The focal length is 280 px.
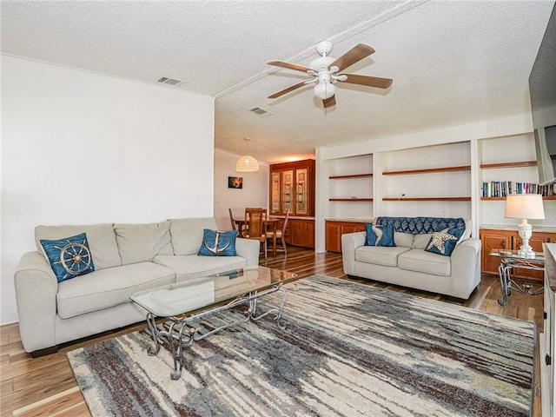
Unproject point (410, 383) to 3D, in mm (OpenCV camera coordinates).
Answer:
(827, 1093, 1751)

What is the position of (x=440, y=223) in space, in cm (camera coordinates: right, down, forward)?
(238, 22, 410)

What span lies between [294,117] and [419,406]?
418 centimetres

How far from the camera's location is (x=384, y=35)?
2504 millimetres

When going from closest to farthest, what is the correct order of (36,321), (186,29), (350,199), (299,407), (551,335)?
(551,335) < (299,407) < (36,321) < (186,29) < (350,199)

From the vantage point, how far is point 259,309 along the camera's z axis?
116 inches

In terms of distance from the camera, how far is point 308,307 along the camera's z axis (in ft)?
9.81

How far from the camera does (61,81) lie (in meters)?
3.00

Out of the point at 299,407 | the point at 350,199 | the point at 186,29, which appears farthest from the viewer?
the point at 350,199

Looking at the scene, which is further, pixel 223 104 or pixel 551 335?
pixel 223 104

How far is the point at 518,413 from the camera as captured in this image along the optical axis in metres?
1.50

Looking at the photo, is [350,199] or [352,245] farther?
[350,199]

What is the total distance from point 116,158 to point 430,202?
522 centimetres

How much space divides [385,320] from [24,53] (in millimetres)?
4328

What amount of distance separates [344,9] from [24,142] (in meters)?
3.23

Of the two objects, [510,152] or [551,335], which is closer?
[551,335]

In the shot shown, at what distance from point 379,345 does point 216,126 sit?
468cm

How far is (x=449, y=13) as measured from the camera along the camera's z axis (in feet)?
7.18

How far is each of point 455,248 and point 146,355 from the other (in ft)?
11.0

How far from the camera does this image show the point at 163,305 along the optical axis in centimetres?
195

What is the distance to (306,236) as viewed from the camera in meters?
7.03

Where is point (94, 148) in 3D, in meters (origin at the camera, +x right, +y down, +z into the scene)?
(-2.10, -0.69, 3.21)

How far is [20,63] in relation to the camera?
9.15 feet
